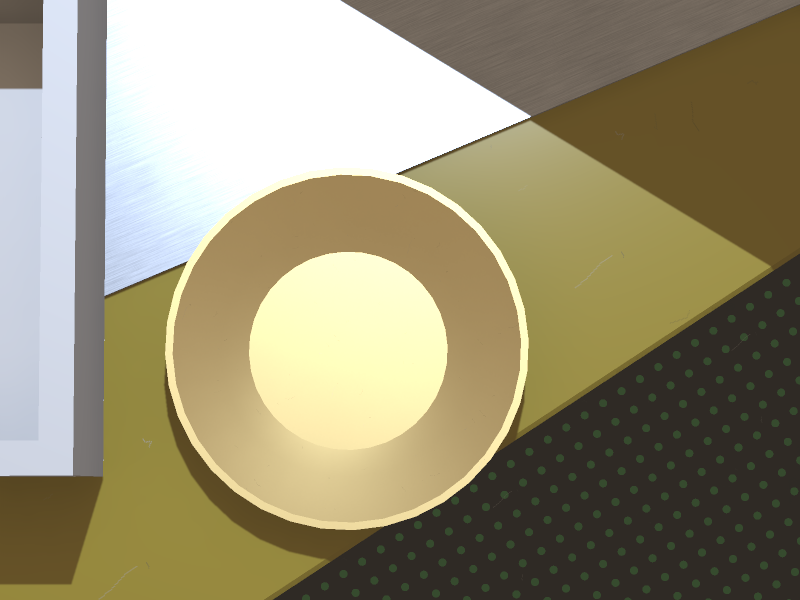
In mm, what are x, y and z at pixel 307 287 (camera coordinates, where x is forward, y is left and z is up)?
(845, 38, 5)

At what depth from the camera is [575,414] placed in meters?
1.58

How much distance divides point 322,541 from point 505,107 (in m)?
0.19

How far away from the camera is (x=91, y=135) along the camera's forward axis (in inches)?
32.06

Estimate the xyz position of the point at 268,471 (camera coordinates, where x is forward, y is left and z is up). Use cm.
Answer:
(82.8, 5.3, -6.9)

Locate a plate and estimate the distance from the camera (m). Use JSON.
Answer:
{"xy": [346, 348], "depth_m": 0.843}

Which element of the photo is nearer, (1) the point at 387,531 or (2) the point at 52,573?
(2) the point at 52,573

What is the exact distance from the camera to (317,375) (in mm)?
842

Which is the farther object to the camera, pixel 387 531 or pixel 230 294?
pixel 387 531

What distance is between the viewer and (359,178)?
0.83 metres

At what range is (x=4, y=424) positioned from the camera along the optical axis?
83.9cm

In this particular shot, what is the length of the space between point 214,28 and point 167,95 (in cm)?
3.4

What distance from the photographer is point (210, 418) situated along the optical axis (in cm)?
82.7

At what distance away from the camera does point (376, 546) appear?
1574mm

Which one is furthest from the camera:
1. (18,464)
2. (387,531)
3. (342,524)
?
(387,531)

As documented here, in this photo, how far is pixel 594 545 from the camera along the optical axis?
5.160 ft

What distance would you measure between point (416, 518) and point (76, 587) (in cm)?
75.2

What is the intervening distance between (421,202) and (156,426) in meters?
0.14
